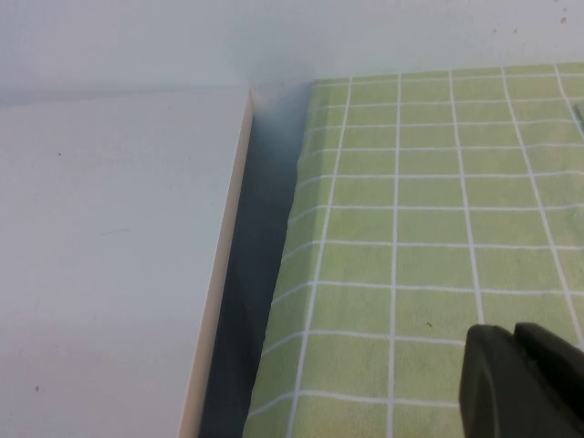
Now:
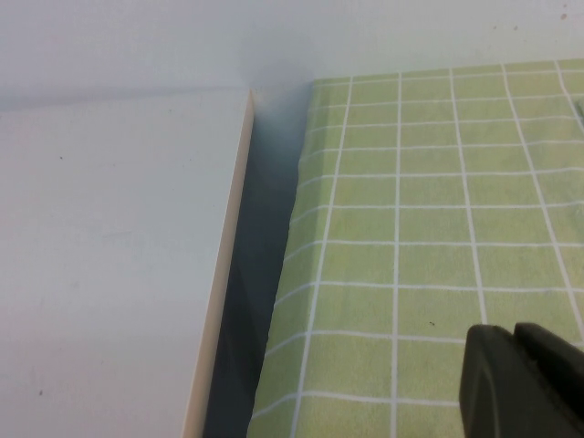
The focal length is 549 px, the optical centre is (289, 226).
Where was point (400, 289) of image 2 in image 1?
[397, 290]
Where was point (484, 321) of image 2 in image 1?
[482, 323]
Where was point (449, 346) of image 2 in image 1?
[446, 347]
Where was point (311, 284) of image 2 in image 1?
[309, 283]
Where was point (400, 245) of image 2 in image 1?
[398, 245]
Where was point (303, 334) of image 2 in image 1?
[300, 333]
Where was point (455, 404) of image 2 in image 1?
[453, 405]
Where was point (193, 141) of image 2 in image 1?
[192, 139]
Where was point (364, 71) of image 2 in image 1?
[364, 72]
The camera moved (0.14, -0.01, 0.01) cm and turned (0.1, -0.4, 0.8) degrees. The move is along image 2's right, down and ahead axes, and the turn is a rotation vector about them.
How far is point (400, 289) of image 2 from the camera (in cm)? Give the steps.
Match in image 1: (397, 290)
Lens distortion: small
With the camera's turn undone = (397, 290) rotated by (-0.1, 0.4, -0.8) degrees = (402, 290)
Shift in x = 402 − 400 = 2 px, too small to triangulate
Depth by eye ≈ 33.7 cm
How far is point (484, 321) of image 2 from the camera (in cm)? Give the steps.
Match in image 1: (482, 323)
Lens distortion: small
With the camera's turn undone = (482, 323) rotated by (-0.1, 0.4, -0.8) degrees = (488, 321)
Shift in x = 488 − 484 = 4 px, too small to triangulate
Depth by eye ≈ 30.9 cm
